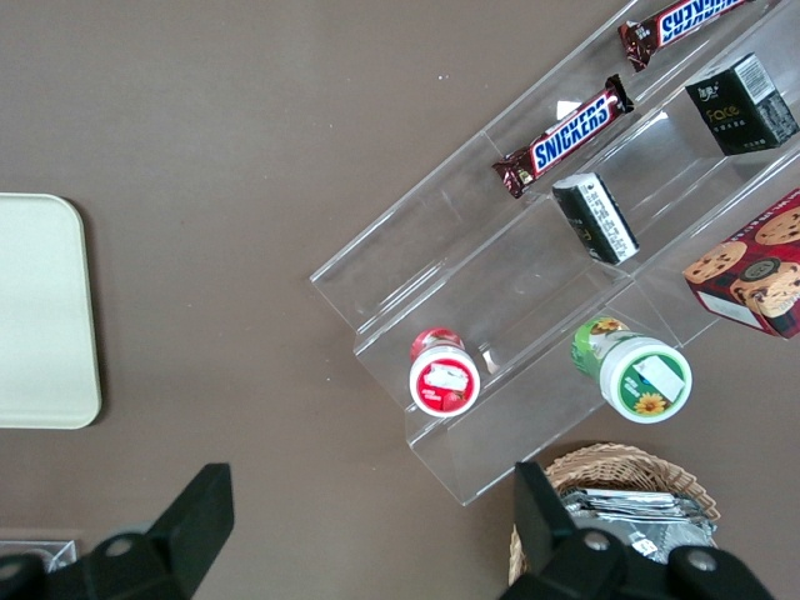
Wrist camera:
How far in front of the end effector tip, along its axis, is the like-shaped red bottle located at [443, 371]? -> 8.6 inches.
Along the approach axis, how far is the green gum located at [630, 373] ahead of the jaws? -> 6.2 inches.
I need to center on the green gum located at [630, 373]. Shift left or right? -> Right.
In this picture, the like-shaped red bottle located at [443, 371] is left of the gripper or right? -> Right.
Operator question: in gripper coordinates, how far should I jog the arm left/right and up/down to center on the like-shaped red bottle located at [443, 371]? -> Right: 1.5 inches / down: 1.2 inches.
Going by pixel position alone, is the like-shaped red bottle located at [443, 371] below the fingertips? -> No.
